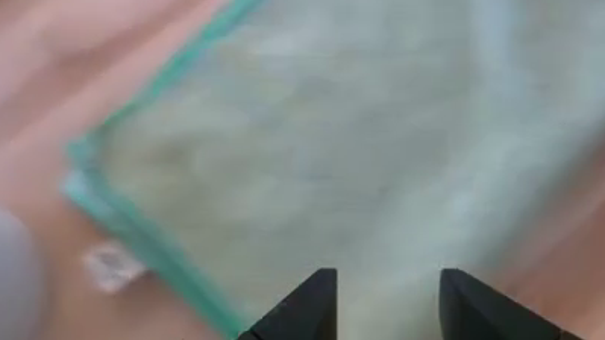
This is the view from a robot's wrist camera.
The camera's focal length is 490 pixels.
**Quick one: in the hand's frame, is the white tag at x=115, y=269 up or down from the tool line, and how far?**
down by 0.055 m

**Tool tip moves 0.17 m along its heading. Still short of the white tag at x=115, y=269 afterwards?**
no

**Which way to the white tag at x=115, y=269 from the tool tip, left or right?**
left

